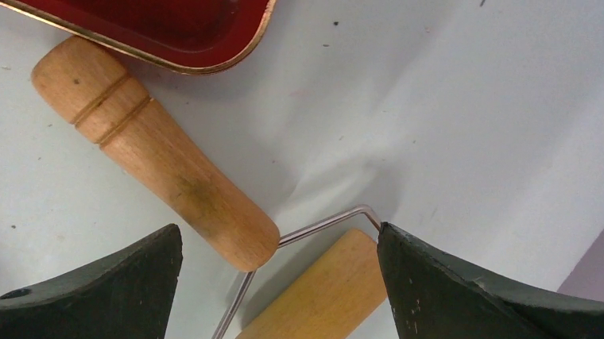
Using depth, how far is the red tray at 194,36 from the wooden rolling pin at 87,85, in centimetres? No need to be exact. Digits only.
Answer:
5
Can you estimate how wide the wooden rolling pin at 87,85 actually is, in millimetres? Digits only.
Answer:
26
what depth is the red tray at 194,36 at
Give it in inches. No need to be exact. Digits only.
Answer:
6
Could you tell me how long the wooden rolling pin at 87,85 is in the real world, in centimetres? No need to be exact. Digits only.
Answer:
12
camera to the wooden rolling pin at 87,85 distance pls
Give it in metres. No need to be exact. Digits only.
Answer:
0.12
